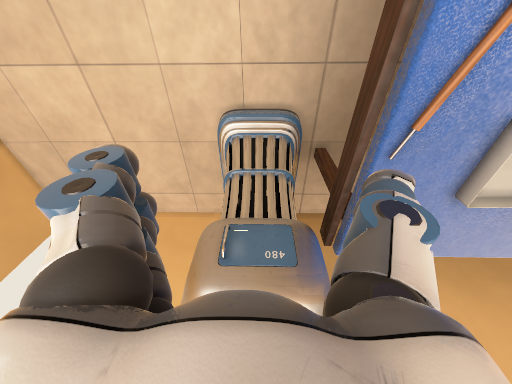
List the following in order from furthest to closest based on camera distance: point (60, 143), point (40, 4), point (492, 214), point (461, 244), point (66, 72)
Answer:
point (60, 143), point (66, 72), point (40, 4), point (461, 244), point (492, 214)

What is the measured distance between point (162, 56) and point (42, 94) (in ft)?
2.45

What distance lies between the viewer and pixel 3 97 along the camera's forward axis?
1.12 m

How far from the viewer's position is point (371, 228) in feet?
0.23

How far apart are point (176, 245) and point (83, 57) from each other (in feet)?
3.81

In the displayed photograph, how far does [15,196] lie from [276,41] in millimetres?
1942

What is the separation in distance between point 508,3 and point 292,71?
0.78 m

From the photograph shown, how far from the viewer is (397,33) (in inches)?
15.51

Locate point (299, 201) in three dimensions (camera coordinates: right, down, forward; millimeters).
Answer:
(341, 74, 1549)

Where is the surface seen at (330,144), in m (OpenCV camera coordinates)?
(0.472, -0.301, 1.252)

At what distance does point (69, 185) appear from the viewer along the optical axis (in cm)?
6.7

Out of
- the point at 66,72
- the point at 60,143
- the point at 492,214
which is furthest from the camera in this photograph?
the point at 60,143

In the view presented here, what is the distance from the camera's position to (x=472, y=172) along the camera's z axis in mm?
524

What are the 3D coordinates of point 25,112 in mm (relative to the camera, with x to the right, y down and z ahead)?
(-1360, -469, 1166)

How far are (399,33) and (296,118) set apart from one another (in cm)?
65.1

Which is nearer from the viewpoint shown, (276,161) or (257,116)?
(276,161)

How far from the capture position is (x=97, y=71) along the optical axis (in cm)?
102.9

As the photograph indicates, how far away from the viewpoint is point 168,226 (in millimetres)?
1524

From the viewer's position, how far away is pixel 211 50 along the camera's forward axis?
3.164ft

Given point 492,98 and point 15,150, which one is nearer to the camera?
point 492,98

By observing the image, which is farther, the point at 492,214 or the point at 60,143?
the point at 60,143

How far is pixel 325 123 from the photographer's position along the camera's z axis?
1.17 m

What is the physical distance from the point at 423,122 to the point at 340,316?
1.807ft
